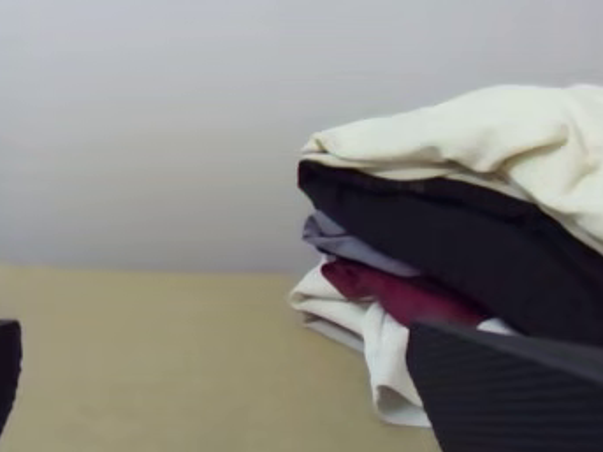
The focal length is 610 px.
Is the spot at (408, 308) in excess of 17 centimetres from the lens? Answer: yes
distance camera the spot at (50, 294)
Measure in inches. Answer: ~20.6 inches
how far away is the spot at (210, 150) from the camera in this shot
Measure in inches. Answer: ~25.3 inches
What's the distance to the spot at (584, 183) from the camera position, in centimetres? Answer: ~27.1 centimetres
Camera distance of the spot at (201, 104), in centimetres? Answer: ~62.8 centimetres
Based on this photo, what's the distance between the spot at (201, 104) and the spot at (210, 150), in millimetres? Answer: ~50 millimetres
